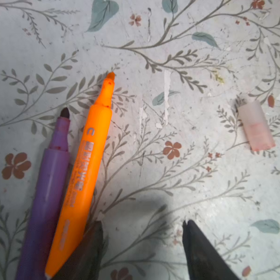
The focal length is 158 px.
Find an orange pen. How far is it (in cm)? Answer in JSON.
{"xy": [89, 157], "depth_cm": 9.4}
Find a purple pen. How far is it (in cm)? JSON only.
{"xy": [50, 184], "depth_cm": 9.1}
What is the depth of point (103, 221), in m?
0.104
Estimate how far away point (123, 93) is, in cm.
11.8
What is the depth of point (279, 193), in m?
0.129
